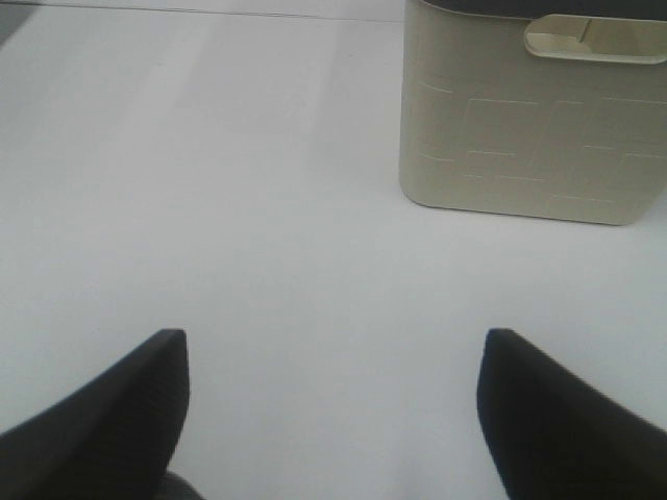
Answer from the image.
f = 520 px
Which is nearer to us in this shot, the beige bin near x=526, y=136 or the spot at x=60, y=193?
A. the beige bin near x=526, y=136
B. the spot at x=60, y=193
A
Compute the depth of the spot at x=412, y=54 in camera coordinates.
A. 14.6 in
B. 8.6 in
A
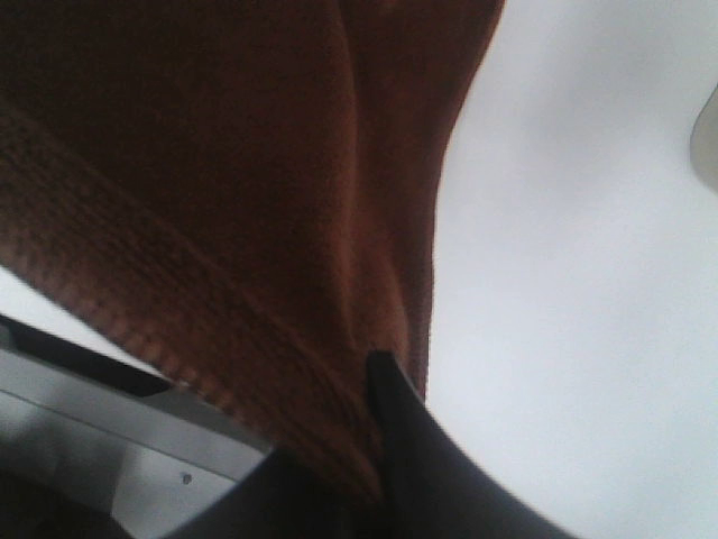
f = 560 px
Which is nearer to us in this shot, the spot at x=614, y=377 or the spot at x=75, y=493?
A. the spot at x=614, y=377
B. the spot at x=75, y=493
A
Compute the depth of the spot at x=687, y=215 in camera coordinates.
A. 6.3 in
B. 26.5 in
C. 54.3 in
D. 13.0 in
D
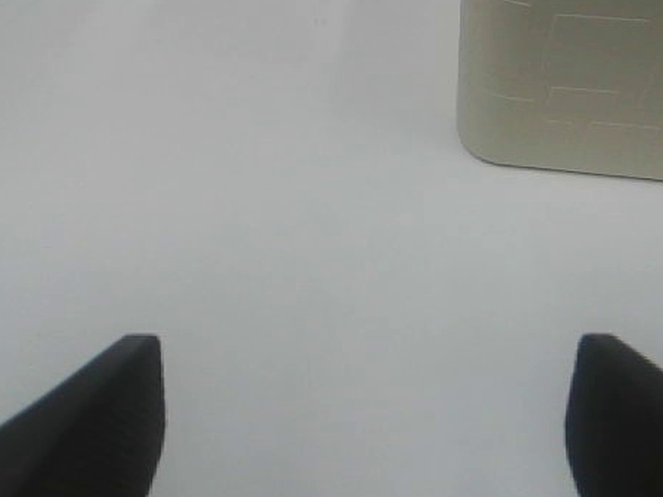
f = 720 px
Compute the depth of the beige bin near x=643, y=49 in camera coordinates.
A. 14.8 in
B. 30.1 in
A
